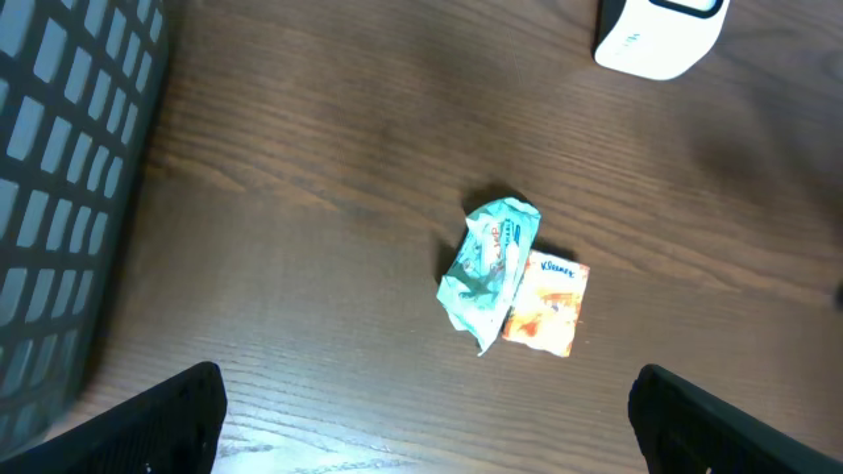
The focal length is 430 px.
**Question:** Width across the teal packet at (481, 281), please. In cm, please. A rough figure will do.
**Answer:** My estimate is 5 cm.

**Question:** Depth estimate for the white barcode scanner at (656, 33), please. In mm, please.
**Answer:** 356 mm from the camera.

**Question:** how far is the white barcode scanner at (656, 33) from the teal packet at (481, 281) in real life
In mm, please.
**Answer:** My estimate is 258 mm.

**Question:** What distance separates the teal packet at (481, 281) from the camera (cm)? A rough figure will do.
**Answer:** 32 cm from the camera.

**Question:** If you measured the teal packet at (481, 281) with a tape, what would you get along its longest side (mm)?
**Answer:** It's about 109 mm long.

